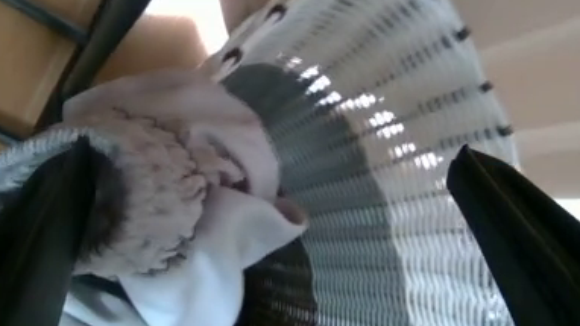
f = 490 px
the spot at (456,307)-the spot at (427,28) closer to camera	The spot at (427,28)
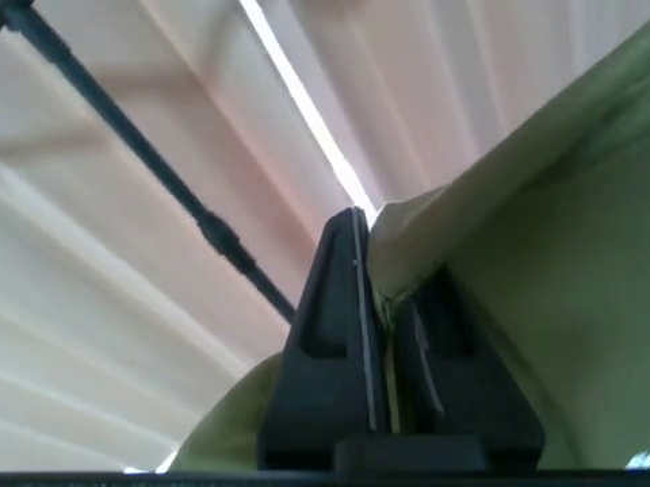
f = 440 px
the spot at (194,200)-the spot at (94,418) closer to camera	The spot at (194,200)
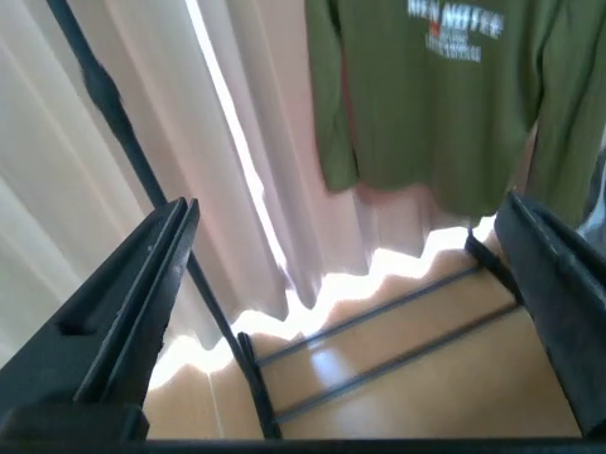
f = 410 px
the spot at (326,309)-the spot at (110,186) closer to camera	The spot at (110,186)
